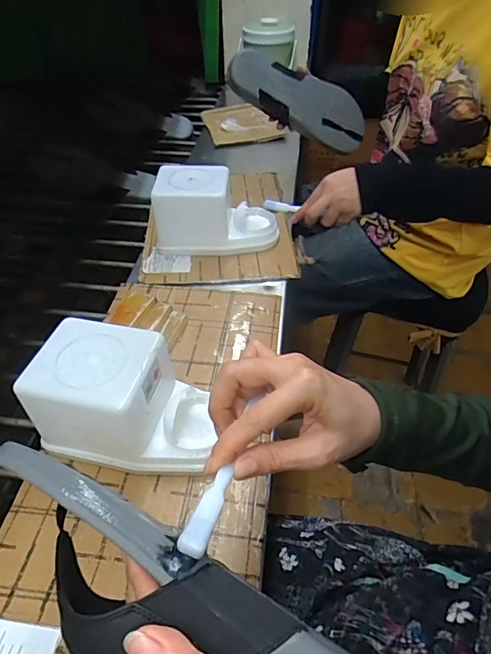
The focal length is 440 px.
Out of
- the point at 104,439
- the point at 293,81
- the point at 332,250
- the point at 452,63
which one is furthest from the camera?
the point at 332,250

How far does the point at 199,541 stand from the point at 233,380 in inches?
3.75

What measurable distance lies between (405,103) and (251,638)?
0.813m

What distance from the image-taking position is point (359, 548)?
1.578 feet

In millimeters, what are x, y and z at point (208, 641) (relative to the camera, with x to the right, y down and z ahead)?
(-17, 142, 199)

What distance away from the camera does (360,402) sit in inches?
11.22

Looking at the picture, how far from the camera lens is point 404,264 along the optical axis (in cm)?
83.4

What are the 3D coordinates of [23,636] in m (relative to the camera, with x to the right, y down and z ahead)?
(-0.171, 0.237, 0.336)

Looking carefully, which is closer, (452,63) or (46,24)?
(452,63)

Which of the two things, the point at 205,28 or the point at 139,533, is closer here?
the point at 139,533

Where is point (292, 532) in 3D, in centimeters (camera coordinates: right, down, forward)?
(5.6, 24.3, 51.9)

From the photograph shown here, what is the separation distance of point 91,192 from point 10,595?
2.364ft

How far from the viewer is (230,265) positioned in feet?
2.225

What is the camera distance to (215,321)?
1.910 feet

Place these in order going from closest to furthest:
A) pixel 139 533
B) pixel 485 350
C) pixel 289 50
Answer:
pixel 139 533, pixel 289 50, pixel 485 350

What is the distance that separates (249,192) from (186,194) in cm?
24.6

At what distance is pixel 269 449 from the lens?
26.7 centimetres

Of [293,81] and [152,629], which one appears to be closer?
[152,629]

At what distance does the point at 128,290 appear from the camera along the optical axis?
62.3 centimetres

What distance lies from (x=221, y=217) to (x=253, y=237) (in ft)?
0.206

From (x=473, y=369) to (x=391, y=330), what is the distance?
0.308m

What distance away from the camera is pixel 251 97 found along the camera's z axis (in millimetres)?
774

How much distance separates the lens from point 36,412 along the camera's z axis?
40.1 centimetres
